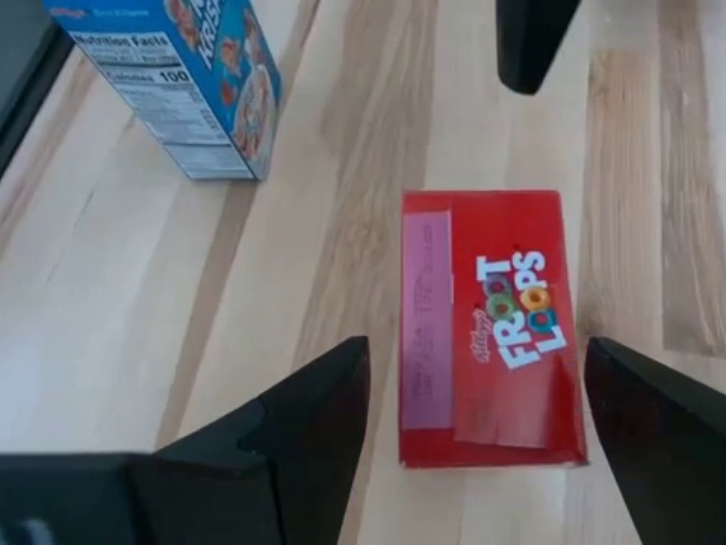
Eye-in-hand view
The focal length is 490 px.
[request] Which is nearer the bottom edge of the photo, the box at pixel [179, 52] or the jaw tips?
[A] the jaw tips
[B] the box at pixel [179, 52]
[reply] A
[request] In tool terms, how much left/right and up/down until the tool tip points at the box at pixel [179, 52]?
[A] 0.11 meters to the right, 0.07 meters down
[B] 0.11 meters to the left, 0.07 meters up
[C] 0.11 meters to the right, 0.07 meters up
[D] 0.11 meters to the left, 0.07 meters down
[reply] B
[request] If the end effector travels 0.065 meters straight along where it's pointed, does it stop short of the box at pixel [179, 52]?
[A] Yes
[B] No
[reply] A
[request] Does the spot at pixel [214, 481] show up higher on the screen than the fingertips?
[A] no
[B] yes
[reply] A
